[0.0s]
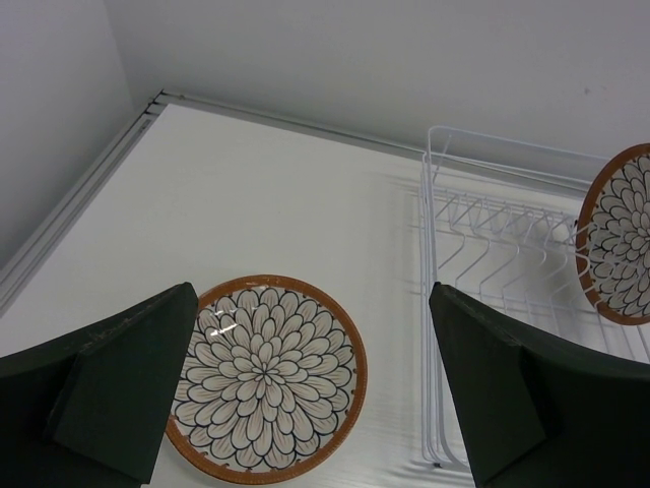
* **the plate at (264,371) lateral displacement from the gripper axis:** 5.9 centimetres left.
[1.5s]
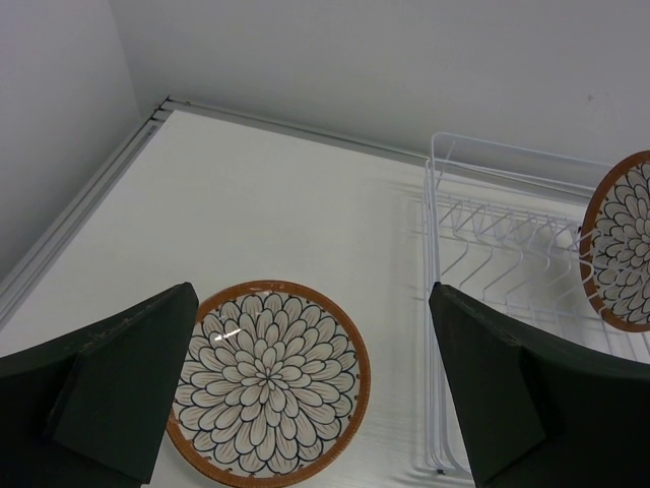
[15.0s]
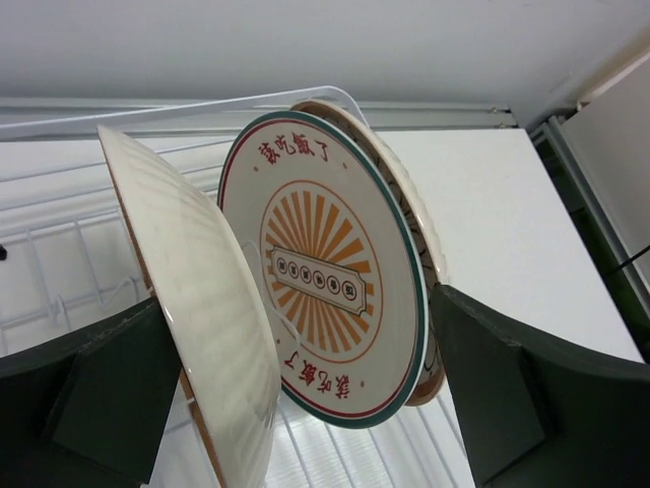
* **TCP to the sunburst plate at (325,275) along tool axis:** 6.8 centimetres.
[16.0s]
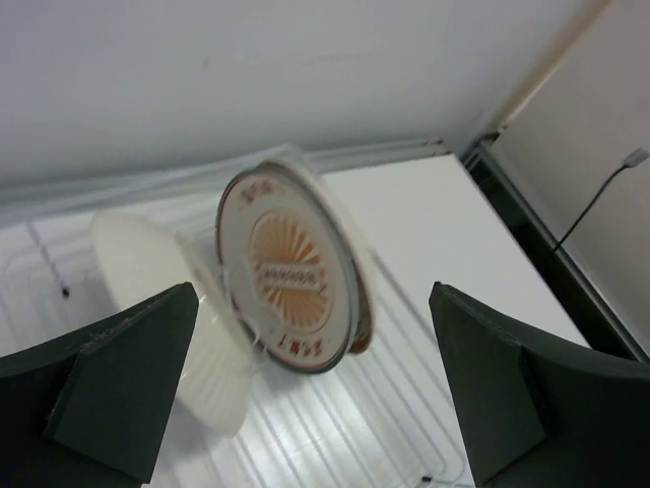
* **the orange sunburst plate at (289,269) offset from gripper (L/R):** 2.9 centimetres left.
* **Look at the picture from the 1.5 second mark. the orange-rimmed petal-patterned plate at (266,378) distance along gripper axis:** 7.7 centimetres.
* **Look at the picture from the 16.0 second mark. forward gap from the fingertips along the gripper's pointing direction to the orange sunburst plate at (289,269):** 14.6 centimetres.
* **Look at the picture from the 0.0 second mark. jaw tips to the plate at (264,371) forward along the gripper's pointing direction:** 8.3 centimetres.
